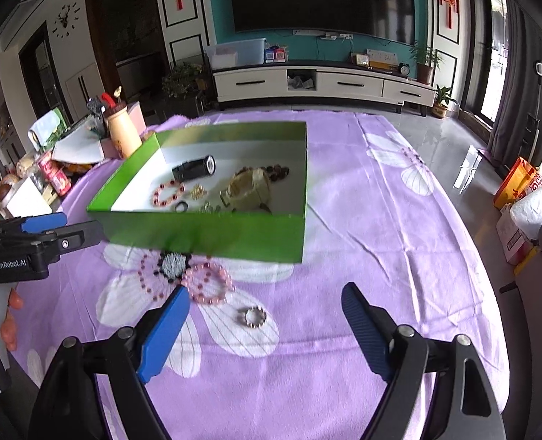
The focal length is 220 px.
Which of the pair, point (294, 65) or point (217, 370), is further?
point (294, 65)

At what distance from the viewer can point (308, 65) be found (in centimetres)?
150.2

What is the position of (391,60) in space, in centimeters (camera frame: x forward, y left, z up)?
(152.4, -117.3, 156.0)

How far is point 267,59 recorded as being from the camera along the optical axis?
1.539m

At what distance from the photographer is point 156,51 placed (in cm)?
259.3

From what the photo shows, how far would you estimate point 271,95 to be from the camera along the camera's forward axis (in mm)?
1708

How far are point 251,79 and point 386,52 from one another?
1362 millimetres

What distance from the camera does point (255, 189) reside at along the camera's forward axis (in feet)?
0.901

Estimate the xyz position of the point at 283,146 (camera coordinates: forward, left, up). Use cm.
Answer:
(35.8, -2.1, 12.1)

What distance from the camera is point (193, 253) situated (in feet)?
0.828

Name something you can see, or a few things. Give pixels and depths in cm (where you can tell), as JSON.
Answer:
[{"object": "silver ring", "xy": [253, 317]}, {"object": "pink bead bracelet", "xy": [207, 283]}, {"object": "purple cloth", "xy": [380, 244], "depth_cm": 24.8}]

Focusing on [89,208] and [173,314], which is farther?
[89,208]

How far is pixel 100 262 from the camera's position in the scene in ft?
0.831

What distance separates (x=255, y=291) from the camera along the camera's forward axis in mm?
222

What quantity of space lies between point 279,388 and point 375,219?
9.10 inches

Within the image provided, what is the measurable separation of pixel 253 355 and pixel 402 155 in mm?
430

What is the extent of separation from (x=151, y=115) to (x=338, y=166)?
257.4 cm
